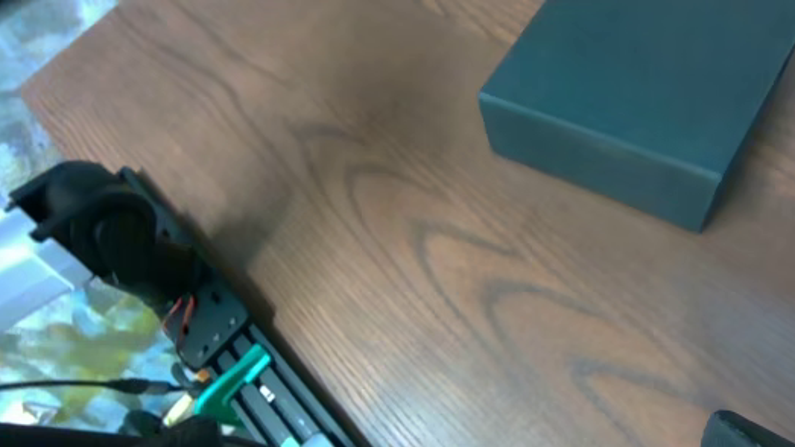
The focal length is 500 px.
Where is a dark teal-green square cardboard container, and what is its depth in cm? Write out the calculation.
Position in the image: (630, 85)
Endpoints: (527, 27), (755, 116)
Apparent size = √((755 − 527)² + (116 − 27)²) = 245 px
Physical size ≈ 19.7 cm
Depth = focal length × physical size ÷ apparent size = 500 × 19.7 ÷ 245 = 40.2 cm
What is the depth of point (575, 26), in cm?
41.2
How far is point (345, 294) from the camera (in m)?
0.462
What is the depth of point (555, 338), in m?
0.399
